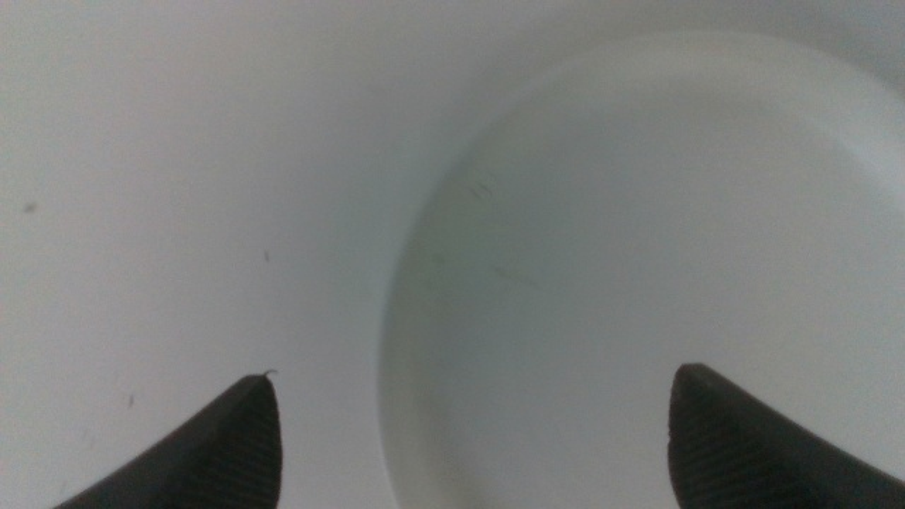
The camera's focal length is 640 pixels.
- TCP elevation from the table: 8.3cm.
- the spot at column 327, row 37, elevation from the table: 0.0cm.
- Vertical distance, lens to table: 20.1cm.
